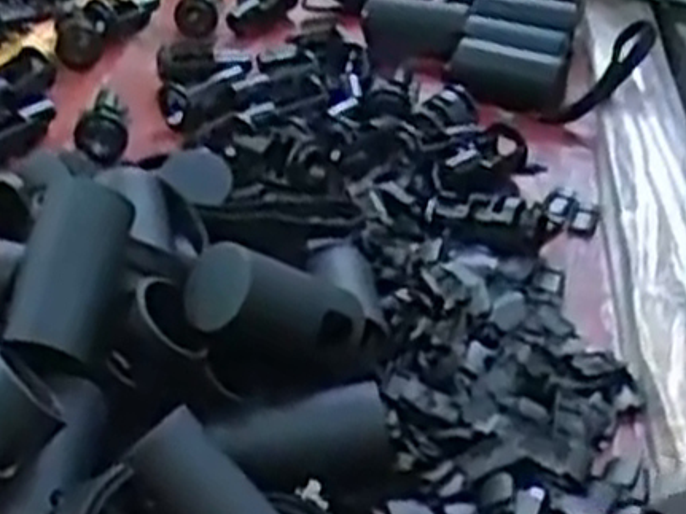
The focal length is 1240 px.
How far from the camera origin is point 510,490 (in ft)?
1.395

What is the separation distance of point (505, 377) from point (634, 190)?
0.177 metres

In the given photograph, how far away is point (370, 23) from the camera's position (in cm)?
75.4

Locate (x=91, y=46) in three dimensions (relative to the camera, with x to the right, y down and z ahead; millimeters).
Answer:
(-148, -124, 729)

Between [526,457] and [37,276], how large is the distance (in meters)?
0.179

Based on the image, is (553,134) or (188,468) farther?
(553,134)

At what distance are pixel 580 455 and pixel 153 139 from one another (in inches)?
12.69

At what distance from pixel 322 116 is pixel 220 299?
26.5 cm

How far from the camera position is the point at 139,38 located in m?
0.769

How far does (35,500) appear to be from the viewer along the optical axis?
0.369 meters

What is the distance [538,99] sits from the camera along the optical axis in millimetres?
688

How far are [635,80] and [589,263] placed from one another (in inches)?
6.26

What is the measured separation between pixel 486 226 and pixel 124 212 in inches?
8.18

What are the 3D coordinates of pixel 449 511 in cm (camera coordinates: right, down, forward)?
(3.7, 8.8, 43.0)

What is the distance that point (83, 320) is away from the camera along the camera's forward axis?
398 mm

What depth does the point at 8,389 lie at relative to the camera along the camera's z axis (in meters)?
0.353

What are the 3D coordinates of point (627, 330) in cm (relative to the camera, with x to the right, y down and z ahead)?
(12.1, 3.1, 52.4)

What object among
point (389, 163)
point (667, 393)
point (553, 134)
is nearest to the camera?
point (667, 393)

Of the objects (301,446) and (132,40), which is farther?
(132,40)

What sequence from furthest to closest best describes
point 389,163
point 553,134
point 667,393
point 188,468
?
point 553,134 → point 389,163 → point 667,393 → point 188,468

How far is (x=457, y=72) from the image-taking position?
70.9 cm

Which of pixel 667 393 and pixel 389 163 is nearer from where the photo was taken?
pixel 667 393

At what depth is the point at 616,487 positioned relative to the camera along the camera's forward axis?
0.447 m
